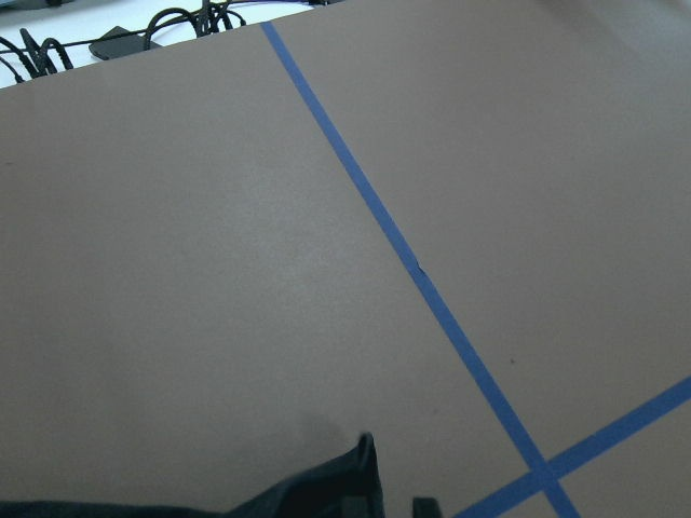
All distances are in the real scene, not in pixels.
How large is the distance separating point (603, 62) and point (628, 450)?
32.2cm

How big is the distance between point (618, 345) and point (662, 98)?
0.770 ft

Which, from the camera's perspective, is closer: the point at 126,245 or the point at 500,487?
the point at 500,487

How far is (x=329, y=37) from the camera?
42.5 centimetres

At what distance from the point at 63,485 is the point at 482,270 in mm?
257

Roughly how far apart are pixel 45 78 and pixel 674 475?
49.2 cm

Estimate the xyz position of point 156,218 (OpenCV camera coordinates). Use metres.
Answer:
(-0.124, -0.025, 0.324)

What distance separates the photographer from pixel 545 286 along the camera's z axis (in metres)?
0.31

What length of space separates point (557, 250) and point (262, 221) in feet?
0.63

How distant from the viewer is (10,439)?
0.825ft

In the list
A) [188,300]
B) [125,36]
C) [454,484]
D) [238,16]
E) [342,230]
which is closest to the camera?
[454,484]

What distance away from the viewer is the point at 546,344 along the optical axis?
0.29 meters

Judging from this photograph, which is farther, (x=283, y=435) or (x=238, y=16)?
(x=238, y=16)

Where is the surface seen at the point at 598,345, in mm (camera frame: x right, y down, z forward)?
(148, 52, 293)

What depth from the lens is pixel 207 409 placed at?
0.867 feet

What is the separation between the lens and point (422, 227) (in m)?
0.33

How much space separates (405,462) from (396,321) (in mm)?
78

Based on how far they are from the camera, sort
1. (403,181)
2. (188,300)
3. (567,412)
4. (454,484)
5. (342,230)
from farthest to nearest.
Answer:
(403,181), (342,230), (188,300), (567,412), (454,484)

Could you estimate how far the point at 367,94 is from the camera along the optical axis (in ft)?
1.28

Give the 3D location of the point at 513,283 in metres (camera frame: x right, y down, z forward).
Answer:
(0.104, 0.016, 0.312)

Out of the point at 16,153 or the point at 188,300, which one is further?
the point at 16,153

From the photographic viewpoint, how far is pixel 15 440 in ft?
0.82

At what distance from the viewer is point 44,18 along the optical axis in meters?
0.58
